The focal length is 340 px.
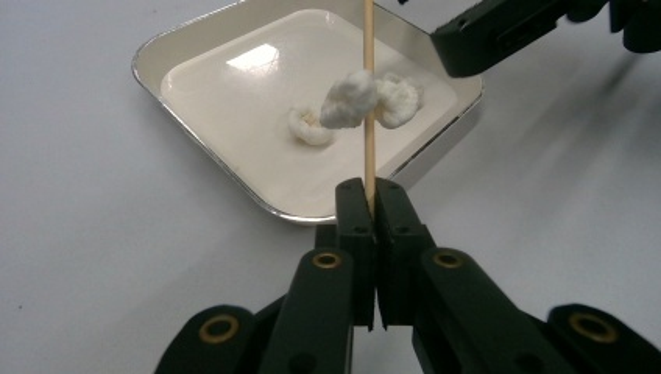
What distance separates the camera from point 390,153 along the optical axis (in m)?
0.17

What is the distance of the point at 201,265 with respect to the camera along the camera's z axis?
0.14 meters

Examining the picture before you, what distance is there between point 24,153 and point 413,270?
188 millimetres

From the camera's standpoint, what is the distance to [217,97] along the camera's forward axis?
0.19 meters

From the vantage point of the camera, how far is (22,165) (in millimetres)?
155

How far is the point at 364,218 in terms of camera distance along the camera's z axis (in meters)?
0.08

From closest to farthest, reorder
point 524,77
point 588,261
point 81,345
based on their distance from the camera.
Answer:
1. point 81,345
2. point 588,261
3. point 524,77

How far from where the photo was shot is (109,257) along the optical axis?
135 millimetres

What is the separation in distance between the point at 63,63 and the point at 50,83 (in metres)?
0.02

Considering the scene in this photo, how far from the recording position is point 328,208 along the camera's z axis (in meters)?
0.15

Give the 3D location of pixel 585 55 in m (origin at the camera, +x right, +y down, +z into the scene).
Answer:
(0.183, -0.095, 0.242)

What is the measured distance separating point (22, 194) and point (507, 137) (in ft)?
0.79

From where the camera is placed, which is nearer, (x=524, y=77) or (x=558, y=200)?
(x=558, y=200)

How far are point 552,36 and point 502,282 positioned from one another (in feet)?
0.69

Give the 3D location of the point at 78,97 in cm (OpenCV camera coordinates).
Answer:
(-13.6, -4.9, 18.1)

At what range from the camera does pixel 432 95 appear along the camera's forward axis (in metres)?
0.20

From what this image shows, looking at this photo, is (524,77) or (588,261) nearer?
(588,261)
